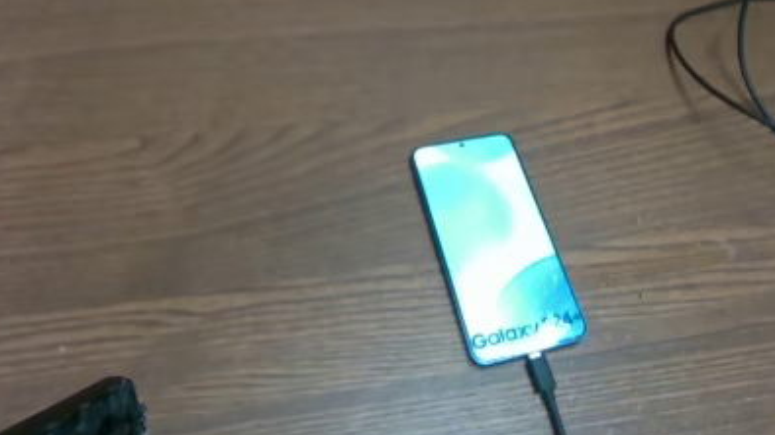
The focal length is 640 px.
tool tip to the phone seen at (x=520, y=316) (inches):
11.9
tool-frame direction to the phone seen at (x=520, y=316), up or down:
down
